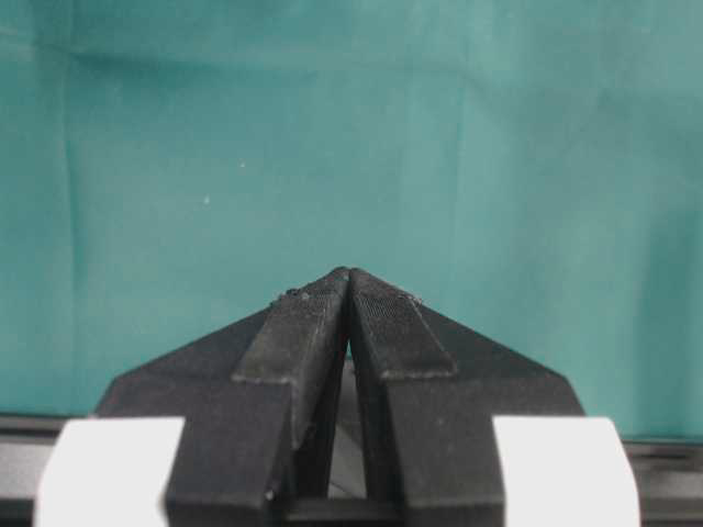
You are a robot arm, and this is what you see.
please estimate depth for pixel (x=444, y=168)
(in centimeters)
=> 44.7 cm.
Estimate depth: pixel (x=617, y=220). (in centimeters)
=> 45.9 cm.
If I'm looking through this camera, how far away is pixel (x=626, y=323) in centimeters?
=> 47.3 cm.
